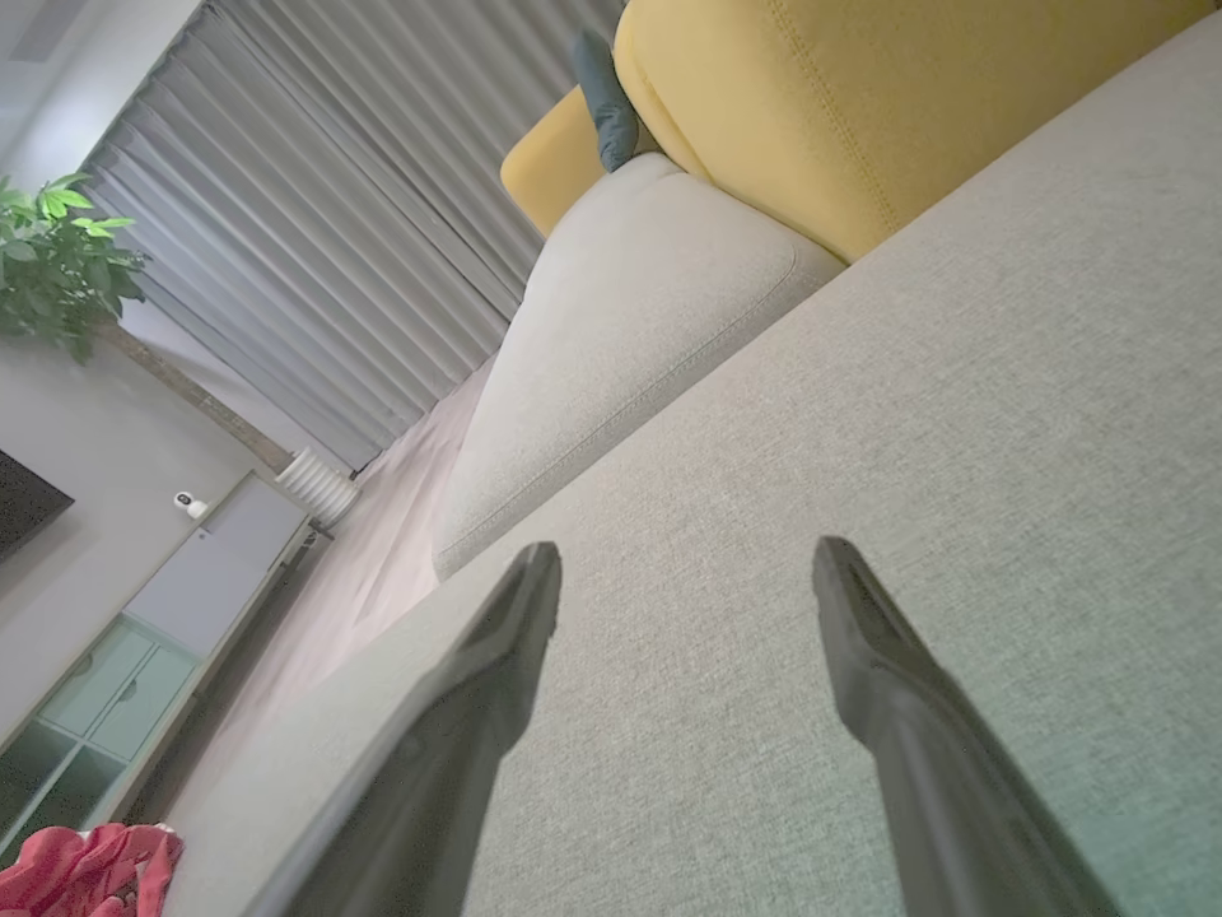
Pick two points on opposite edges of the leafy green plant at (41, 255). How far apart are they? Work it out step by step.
Real span ≈ 66.4 cm
Opposite edges: (36, 336), (46, 185)
Span in the image = sqrt((46 - 36)^2 + (336 - 185)^2) = 151 px
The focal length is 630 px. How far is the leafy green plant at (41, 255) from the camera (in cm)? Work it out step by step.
Distance from the camera = focal length * real span / span in the image = 630 * 66.4 / 151 = 277.0 cm
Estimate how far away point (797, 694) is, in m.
0.193
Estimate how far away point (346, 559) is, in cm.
261.7
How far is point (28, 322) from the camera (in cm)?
262.5
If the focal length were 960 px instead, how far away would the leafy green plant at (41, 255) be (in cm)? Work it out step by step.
Distance from the camera = focal length * real span / span in the image = 960 * 66.4 / 151 = 422.1 cm
